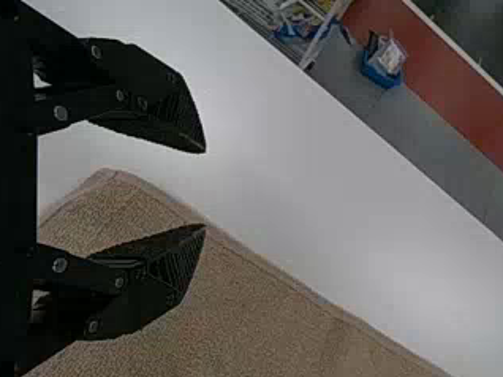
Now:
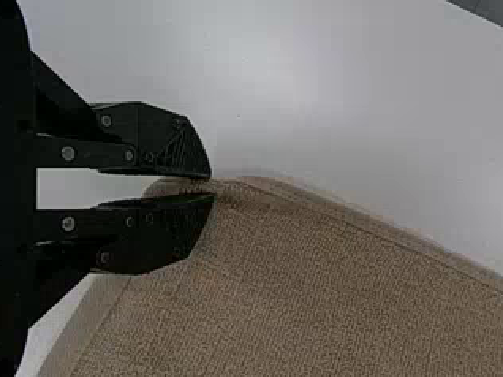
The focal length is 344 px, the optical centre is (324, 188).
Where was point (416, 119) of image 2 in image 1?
[280, 170]
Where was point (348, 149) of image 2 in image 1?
[225, 178]
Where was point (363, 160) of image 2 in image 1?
[234, 188]
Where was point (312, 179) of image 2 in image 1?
[192, 193]
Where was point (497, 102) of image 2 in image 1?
[337, 172]
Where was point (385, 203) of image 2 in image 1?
[243, 221]
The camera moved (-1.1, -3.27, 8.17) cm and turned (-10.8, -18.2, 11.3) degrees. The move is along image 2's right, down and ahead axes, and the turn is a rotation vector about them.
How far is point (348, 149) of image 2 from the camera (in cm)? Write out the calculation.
In image 1: (225, 178)
Lens distortion: small
Corrected for the turn = (225, 178) rotated by (10.8, 18.2, -11.3) degrees = (329, 122)
Shift in y = 122 - 149 = -27 px
Pixels from centre = 122 - 188 = -66 px
Depth = (focal length × move down - pixels from centre × move ahead) / shift = (344 × (-3.27) - (-66) × 8.17) / (-27) = (-1124.88 - (-539.22)) / (-27) = -585.66 / (-27) = 21.7 cm
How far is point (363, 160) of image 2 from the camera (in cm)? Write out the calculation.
In image 1: (234, 188)
Lens distortion: small
Corrected for the turn = (234, 188) rotated by (10.8, 18.2, -11.3) degrees = (340, 130)
Shift in y = 130 - 160 = -30 px
Pixels from centre = 130 - 188 = -58 px
Depth = (focal length × move down - pixels from centre × move ahead) / shift = (344 × (-3.27) - (-58) × 8.17) / (-30) = (-1124.88 - (-473.86)) / (-30) = -651.02 / (-30) = 21.7 cm
